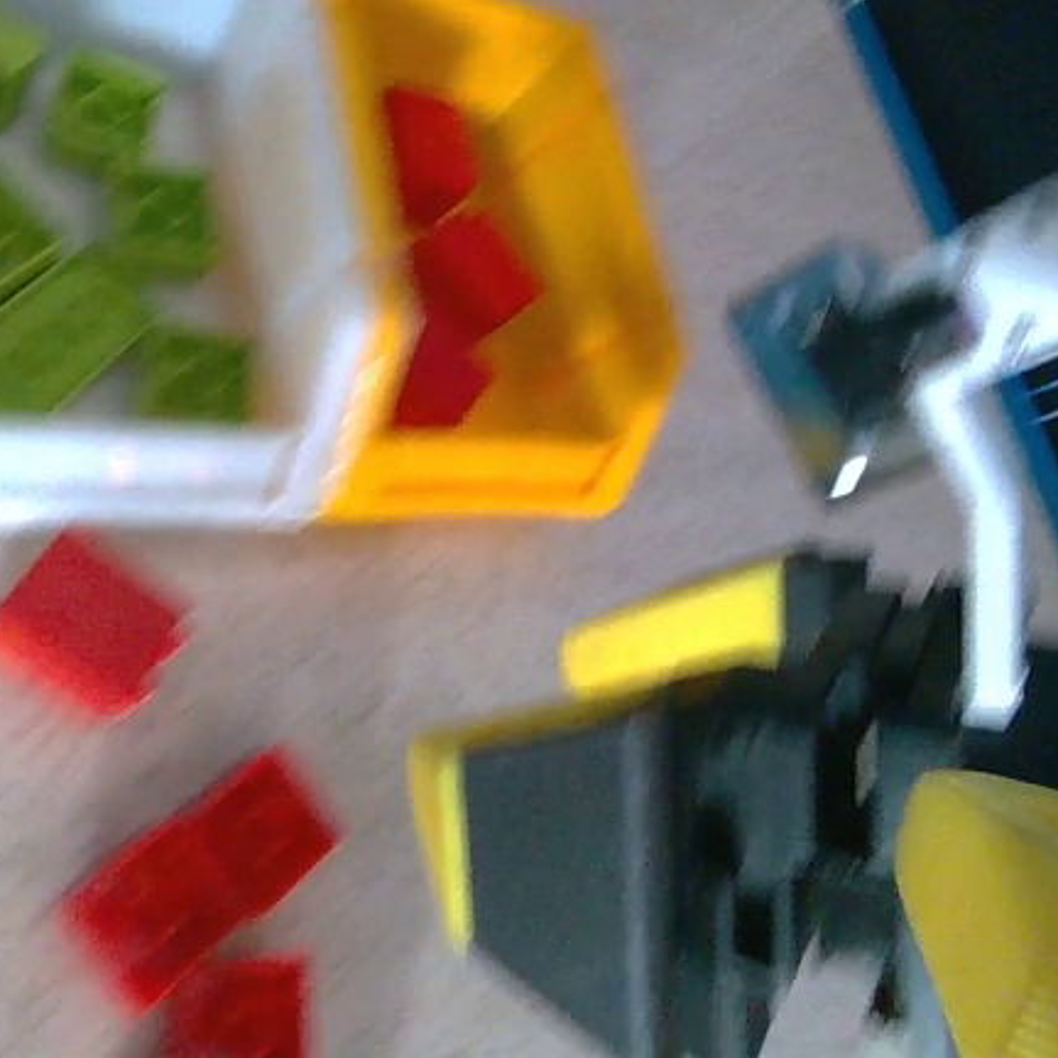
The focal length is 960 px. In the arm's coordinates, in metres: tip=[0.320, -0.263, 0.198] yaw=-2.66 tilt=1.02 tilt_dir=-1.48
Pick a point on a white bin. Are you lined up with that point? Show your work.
White bin: at (74, 483)
Spot straight below the gripper: (32, 868)
Error right in the picture ≈ -0.013 m, ignoring height (the point only appears right of the landing spot because of the viewpoint)
Error up in the picture ≈ 0.088 m
Picture right, in the arm's axes = (cos(yaw), sin(yaw)) = (cos(-2.66), sin(-2.66)) = (-0.886, -0.463)
Picture up, in the arm's axes = (-sin(yaw), cos(yaw)) = (0.463, -0.886)
Move = error right · picture right + error up · picture up = -0.013 · (-0.886, -0.463) + 0.088 · (0.463, -0.886) = (0.052, -0.072) m
Target = tip + move = (0.320, -0.263) + (0.052, -0.072) = (0.372, -0.335) m
Length of the move = √(0.052² + (-0.072)²) = 0.089 m
Lined up (within 0.02 m)? 0.089 ≥ 0.02, so no
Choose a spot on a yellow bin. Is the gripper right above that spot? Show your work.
Yellow bin: at (488, 468)
Spot straight below the gripper: (32, 868)
Error right in the picture ≈ 0.112 m
Error up in the picture ≈ 0.122 m
Picture right, in the arm's axes = (cos(yaw), sin(yaw)) = (cos(-2.66), sin(-2.66)) = (-0.886, -0.463)
Picture up, in the arm's axes = (-sin(yaw), cos(yaw)) = (0.463, -0.886)
Move = error right · picture right + error up · picture up = 0.112 · (-0.886, -0.463) + 0.122 · (0.463, -0.886) = (-0.043, -0.160) m
Target = tip + move = (0.320, -0.263) + (-0.043, -0.160) = (0.277, -0.423) m
Length of the move = √((-0.043)² + (-0.160)²) = 0.166 m
Lined up (within 0.02 m)? 0.166 ≥ 0.02, so no
